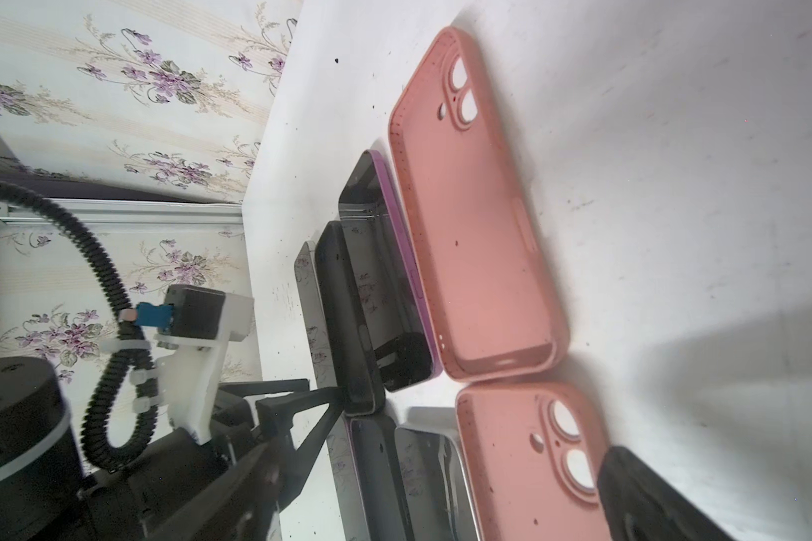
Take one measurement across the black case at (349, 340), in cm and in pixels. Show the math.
Actual size ≈ 15.4 cm
Endpoints: (322, 234), (368, 414)
Apparent size = √((368 − 322)² + (414 − 234)²) = 186 px
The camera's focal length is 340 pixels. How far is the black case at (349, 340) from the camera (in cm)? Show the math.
Distance = focal length × actual size ÷ apparent size = 340 × 15.4 ÷ 186 = 28.2 cm
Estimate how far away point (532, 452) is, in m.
0.144
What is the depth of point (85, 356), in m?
0.581
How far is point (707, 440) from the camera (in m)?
0.096
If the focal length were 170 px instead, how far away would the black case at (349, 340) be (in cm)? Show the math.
Distance = focal length × actual size ÷ apparent size = 170 × 15.4 ÷ 186 = 14.1 cm
